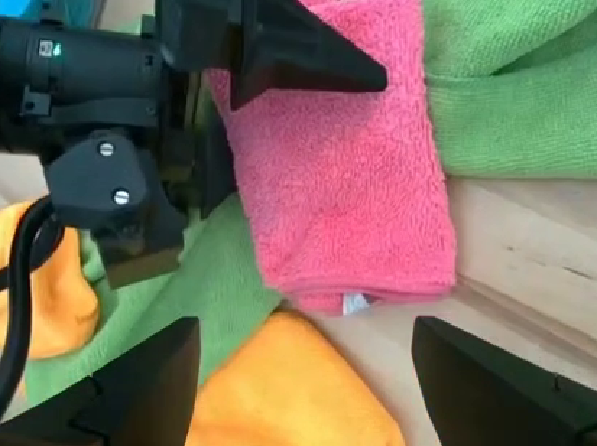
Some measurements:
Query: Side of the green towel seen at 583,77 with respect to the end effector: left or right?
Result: right
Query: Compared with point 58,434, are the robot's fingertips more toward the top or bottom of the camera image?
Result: top
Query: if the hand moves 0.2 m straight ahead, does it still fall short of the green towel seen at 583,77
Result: no
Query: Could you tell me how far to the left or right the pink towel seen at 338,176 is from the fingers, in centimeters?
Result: right 2.5 cm
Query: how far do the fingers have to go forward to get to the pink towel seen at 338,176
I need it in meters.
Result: 0.139 m
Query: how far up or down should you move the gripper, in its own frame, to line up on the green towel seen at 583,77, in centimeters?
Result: up 5.7 cm
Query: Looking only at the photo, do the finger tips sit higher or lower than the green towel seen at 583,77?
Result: lower
